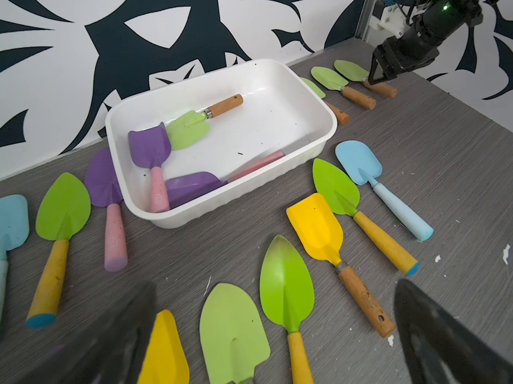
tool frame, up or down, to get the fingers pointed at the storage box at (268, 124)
For pointing at the storage box at (268, 124), the required vertical shift in the gripper frame is down.

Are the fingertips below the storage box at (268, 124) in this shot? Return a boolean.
True.

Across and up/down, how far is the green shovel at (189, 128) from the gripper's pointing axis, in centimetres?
Go 15.4 cm to the left and 7.8 cm down.

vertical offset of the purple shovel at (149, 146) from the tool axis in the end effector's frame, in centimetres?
It's 9.1 cm down in the gripper's frame.

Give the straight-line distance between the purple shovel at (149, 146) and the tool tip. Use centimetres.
Estimated at 40.3 cm.

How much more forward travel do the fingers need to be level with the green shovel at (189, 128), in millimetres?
Roughly 380 mm.

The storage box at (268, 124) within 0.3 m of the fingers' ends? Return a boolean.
False

